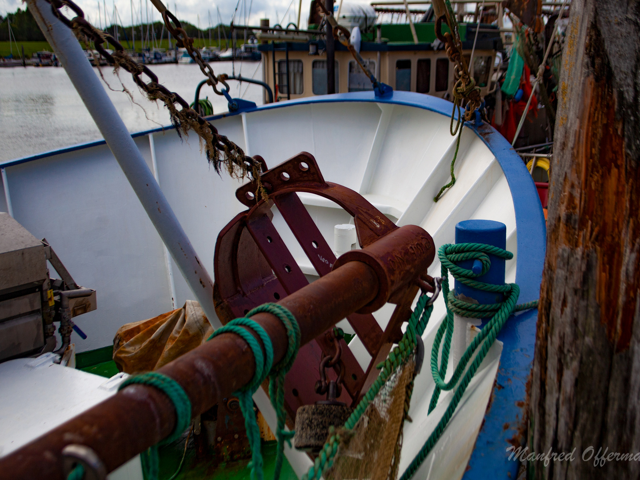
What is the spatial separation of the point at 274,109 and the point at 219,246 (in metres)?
3.17

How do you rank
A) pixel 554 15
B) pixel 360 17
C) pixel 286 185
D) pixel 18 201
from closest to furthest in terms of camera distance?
pixel 286 185 → pixel 18 201 → pixel 554 15 → pixel 360 17

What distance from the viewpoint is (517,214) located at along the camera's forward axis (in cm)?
231

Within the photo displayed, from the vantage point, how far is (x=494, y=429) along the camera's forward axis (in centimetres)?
118

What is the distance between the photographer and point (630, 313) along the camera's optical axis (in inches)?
32.0

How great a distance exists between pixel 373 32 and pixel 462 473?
29.6 feet

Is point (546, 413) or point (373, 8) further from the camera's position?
point (373, 8)

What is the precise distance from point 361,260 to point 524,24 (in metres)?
5.82

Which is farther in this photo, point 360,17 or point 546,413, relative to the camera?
point 360,17

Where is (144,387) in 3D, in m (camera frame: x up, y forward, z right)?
(-0.20, 0.63, -0.24)

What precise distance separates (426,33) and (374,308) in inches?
373

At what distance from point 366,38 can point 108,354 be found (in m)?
7.20

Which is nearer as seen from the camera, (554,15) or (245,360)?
(245,360)

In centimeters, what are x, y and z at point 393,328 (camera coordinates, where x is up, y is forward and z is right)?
(-26, 137, 22)

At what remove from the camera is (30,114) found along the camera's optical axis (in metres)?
22.4

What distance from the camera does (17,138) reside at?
17.3 meters

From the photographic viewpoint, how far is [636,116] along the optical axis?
77cm

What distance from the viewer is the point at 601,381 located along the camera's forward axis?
0.86 meters

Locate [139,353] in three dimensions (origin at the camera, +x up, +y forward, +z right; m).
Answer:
(-0.72, 2.95, -1.15)

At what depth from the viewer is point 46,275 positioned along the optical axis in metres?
2.26

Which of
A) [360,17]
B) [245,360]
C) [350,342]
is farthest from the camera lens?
[360,17]

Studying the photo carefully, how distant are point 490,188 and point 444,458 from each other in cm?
203

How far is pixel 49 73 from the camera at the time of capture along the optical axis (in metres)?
44.2
